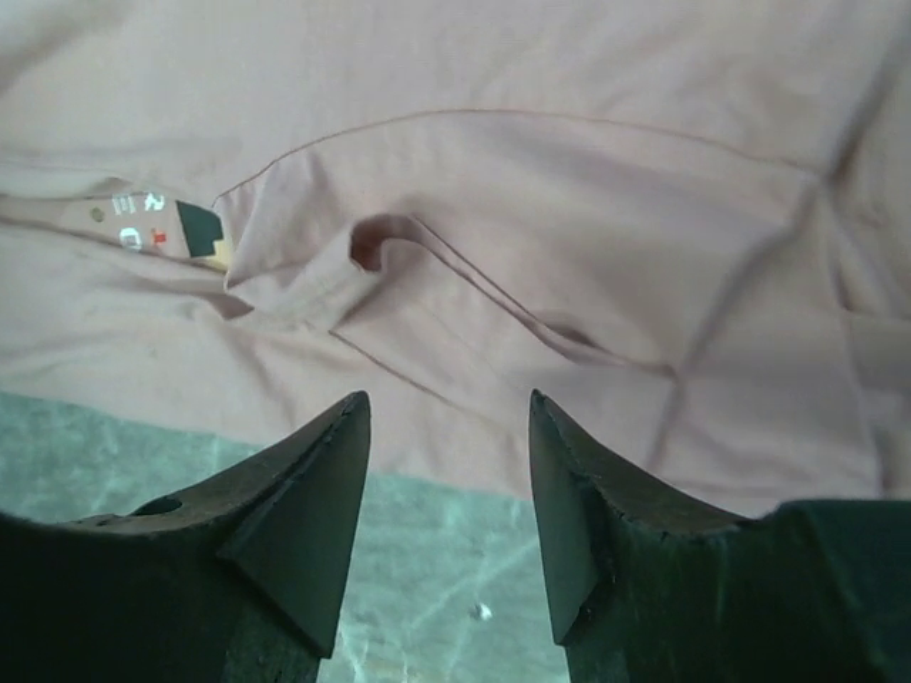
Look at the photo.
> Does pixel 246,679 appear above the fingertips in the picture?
No.
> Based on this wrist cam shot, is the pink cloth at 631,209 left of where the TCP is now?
No.
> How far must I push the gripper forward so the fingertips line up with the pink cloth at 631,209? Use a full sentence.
The forward distance from the fingertips along the tool axis to the pink cloth at 631,209 is 7.9 centimeters.
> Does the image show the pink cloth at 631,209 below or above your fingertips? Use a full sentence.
In the image, the pink cloth at 631,209 is above the fingertips.
